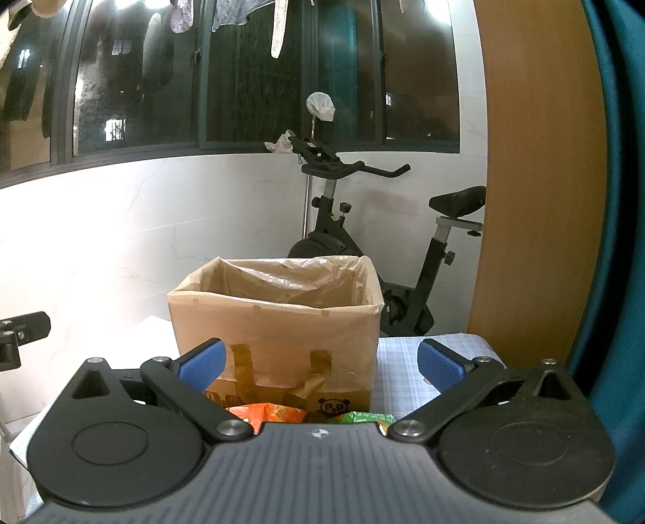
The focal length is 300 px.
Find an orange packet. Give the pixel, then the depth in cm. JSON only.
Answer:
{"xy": [266, 413], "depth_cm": 37.7}

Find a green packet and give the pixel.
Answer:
(359,417)

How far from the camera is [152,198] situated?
1214 mm

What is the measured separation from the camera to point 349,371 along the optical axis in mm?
431

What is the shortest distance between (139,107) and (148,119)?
0.086 metres

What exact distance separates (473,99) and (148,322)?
1.606 meters

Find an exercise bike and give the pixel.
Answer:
(363, 250)

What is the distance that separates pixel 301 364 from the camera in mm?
431

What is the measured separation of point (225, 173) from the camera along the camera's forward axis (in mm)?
1478

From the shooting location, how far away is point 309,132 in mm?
1936

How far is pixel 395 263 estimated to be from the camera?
1.628m

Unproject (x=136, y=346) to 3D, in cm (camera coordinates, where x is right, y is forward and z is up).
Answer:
(-49.2, 67.8, -21.1)

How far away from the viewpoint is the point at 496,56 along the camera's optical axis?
0.541 meters

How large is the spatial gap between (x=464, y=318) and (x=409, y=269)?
395 millimetres

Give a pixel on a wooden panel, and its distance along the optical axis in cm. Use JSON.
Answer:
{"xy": [536, 181], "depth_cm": 56.3}

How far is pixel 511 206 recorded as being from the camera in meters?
0.629

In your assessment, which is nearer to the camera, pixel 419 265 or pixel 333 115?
pixel 419 265

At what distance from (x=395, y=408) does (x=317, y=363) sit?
192 millimetres

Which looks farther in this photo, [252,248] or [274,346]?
[252,248]

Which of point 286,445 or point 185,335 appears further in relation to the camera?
point 185,335

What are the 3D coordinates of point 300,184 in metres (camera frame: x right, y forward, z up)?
(-0.127, 1.885, 0.538)
